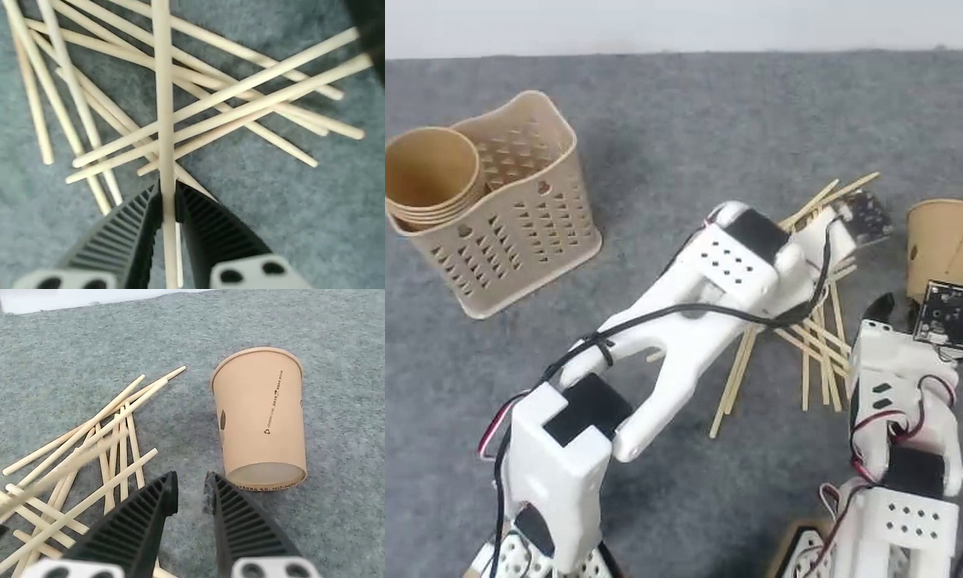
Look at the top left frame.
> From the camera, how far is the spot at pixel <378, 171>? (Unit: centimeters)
16.2cm
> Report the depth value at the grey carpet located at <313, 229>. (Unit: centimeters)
17.8cm
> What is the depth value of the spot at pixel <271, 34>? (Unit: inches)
5.7in
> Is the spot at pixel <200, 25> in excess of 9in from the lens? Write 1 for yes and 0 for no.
0
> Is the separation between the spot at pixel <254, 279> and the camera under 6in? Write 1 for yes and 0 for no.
1
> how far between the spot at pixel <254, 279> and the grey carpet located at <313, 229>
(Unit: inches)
5.0in
